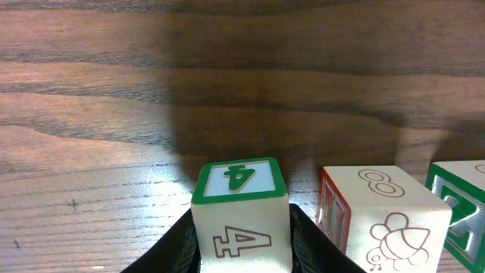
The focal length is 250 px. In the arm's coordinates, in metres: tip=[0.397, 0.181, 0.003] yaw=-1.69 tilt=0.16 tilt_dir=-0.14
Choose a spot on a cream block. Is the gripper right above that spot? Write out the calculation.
Cream block: pixel (241, 212)
Going straight down, the gripper lands at: (239, 225)
Offset right in the image ≈ 0.001 m
Offset up in the image ≈ 0.017 m
Image right, in the arm's axes = (cos(yaw), sin(yaw)) = (cos(-1.69), sin(-1.69)) = (-0.119, -0.993)
Image up, in the arm's axes = (-sin(yaw), cos(yaw)) = (0.993, -0.119)
Move = offset right × image right + offset up × image up = 0.001 × (-0.119, -0.993) + 0.017 × (0.993, -0.119) = (0.017, -0.003) m
Target = tip + move = (0.397, 0.181) + (0.017, -0.003) = (0.414, 0.178) m
Distance to move = √(0.017² + (-0.003)²) = 0.017 m
Lined up (within 0.02 m)? 0.017 < 0.02, so yes
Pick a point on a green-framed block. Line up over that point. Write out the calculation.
Green-framed block: pixel (464, 205)
Going straight down, the gripper lands at: (239, 225)
Offset right in the image ≈ 0.078 m
Offset up in the image ≈ 0.013 m
Image right, in the arm's axes = (cos(yaw), sin(yaw)) = (cos(-1.69), sin(-1.69)) = (-0.119, -0.993)
Image up, in the arm's axes = (-sin(yaw), cos(yaw)) = (0.993, -0.119)
Move = offset right × image right + offset up × image up = 0.078 × (-0.119, -0.993) + 0.013 × (0.993, -0.119) = (0.004, -0.079) m
Target = tip + move = (0.397, 0.181) + (0.004, -0.079) = (0.401, 0.102) m
Distance to move = √(0.004² + (-0.079)²) = 0.079 m
Already lined up (within 0.02 m)? 0.079 ≥ 0.02, so no
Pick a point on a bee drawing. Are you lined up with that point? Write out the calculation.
Bee drawing: pixel (400, 242)
Going straight down, the gripper lands at: (239, 225)
Offset right in the image ≈ 0.051 m
Offset up in the image ≈ 0.007 m (as if seen from straight overhead; perspective puts the point's pixel below the landing spot)
Image right, in the arm's axes = (cos(yaw), sin(yaw)) = (cos(-1.69), sin(-1.69)) = (-0.119, -0.993)
Image up, in the arm's axes = (-sin(yaw), cos(yaw)) = (0.993, -0.119)
Move = offset right × image right + offset up × image up = 0.051 × (-0.119, -0.993) + 0.007 × (0.993, -0.119) = (0.001, -0.051) m
Target = tip + move = (0.397, 0.181) + (0.001, -0.051) = (0.398, 0.130) m
Distance to move = √(0.001² + (-0.051)²) = 0.051 m
Lined up (within 0.02 m)? 0.051 ≥ 0.02, so no
